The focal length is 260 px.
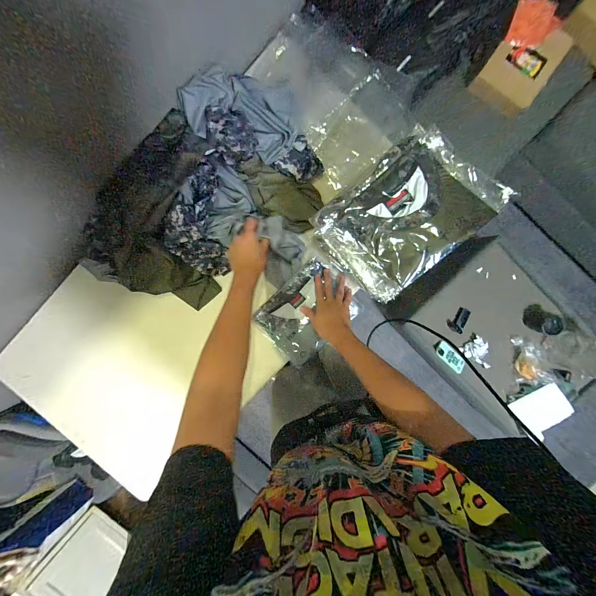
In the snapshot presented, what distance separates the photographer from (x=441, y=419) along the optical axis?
38.1cm

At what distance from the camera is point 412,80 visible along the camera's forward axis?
694 millimetres

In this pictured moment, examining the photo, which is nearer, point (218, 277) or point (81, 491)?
point (218, 277)

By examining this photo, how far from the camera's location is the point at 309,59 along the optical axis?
63.8 centimetres

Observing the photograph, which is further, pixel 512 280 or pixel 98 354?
pixel 512 280

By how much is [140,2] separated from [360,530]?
0.94 metres

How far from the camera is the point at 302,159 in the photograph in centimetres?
63.8

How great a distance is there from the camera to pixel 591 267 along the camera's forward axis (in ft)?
4.53

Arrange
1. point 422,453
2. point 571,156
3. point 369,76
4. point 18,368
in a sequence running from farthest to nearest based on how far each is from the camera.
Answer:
point 571,156, point 18,368, point 369,76, point 422,453

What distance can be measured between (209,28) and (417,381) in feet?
5.19

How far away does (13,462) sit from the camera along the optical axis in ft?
3.52

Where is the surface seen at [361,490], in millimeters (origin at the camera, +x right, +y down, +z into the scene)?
(65, 198, 267)

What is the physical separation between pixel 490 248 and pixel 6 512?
227.0 centimetres

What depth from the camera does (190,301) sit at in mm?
709

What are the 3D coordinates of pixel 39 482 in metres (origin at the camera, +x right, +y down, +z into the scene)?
(-1.136, 0.810, 1.141)

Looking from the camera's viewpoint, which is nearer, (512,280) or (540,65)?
(540,65)

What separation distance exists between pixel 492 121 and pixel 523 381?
3.461 feet

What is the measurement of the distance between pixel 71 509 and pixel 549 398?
221.0 centimetres

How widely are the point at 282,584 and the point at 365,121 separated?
0.82 m

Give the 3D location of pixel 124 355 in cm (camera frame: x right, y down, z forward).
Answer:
(-58.4, 19.4, 87.6)

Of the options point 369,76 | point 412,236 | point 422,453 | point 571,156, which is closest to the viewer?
point 422,453

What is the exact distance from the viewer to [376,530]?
228 mm

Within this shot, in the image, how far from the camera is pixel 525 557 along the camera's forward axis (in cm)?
18.6
